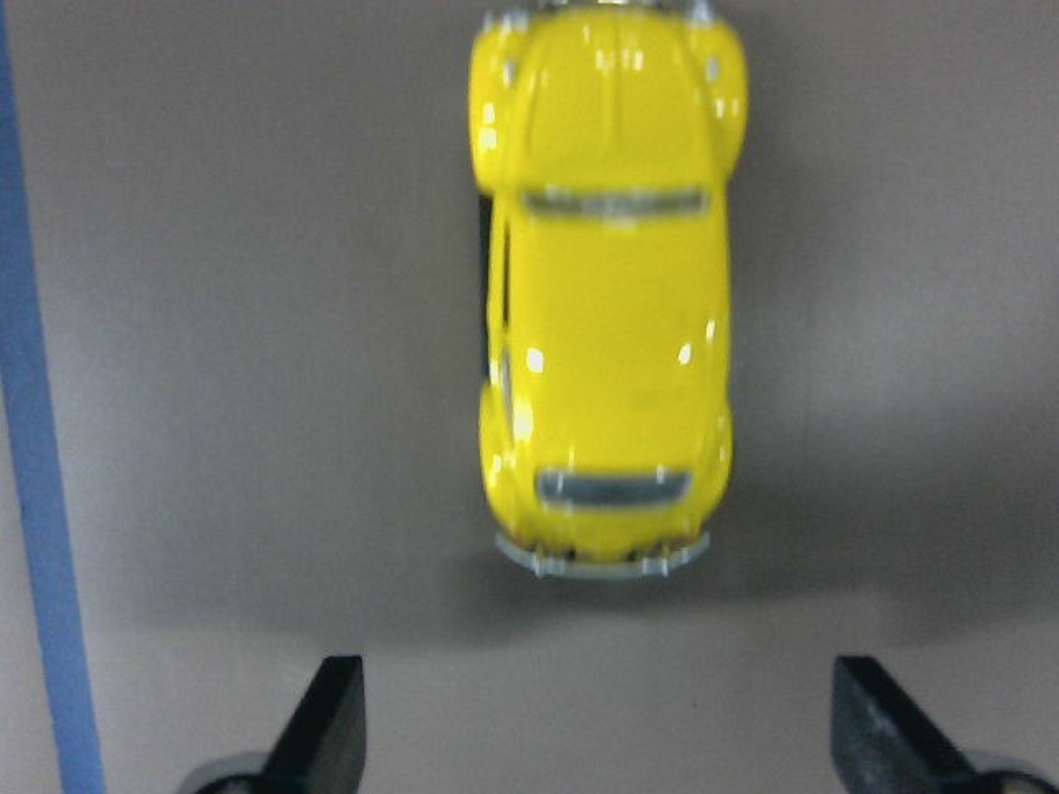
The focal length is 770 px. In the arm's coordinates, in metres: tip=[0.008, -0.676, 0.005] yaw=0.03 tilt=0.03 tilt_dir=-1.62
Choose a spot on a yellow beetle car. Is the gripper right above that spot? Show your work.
Yellow beetle car: pixel (606, 300)
Spot straight below the gripper: (590, 649)
Gap right in the picture ≈ 0.001 m
Gap up in the picture ≈ 0.078 m
Picture right, in the arm's axes = (cos(yaw), sin(yaw)) = (cos(0.03), sin(0.03)) = (1.000, 0.030)
Picture up, in the arm's axes = (-sin(yaw), cos(yaw)) = (-0.030, 1.000)
Move = gap right × picture right + gap up × picture up = 0.001 × (1.000, 0.030) + 0.078 × (-0.030, 1.000) = (-0.001, 0.078) m
Target = tip + move = (0.008, -0.676) + (-0.001, 0.078) = (0.007, -0.598) m
Distance to move = √((-0.001)² + 0.078²) = 0.078 m
Lined up (within 0.02 m)? 0.078 ≥ 0.02, so no
